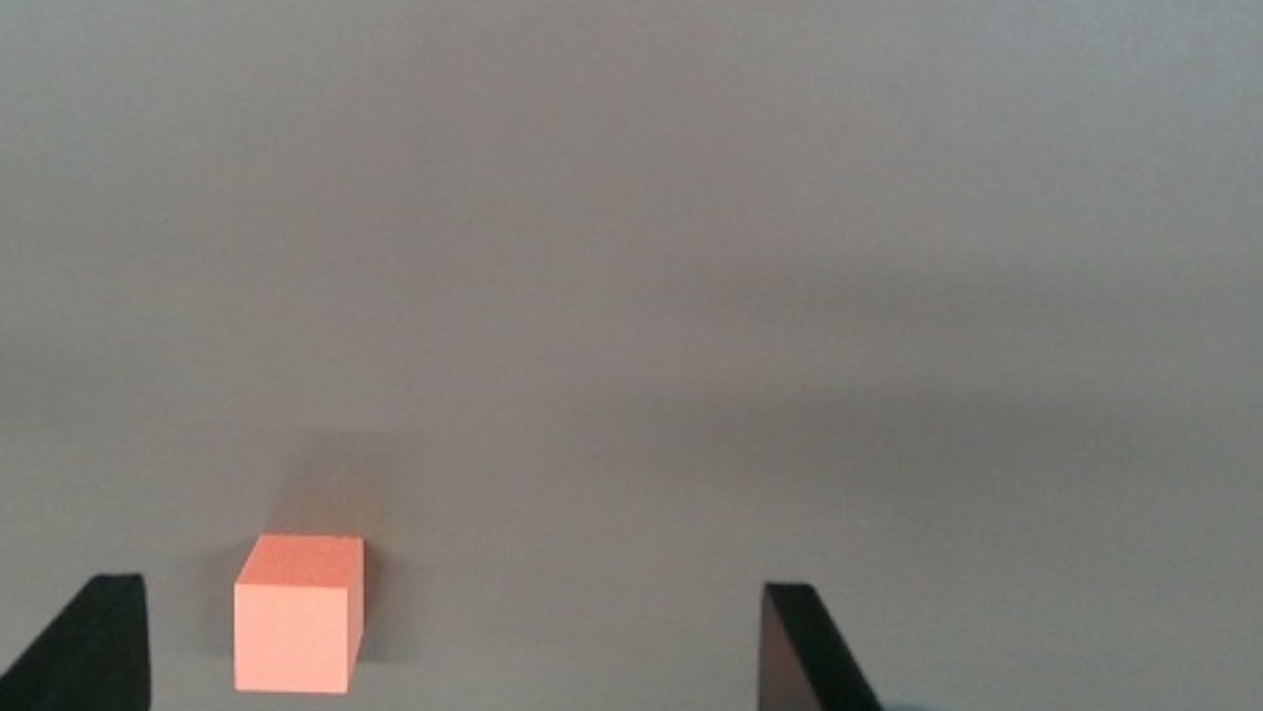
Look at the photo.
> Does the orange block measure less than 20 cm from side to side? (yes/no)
Yes
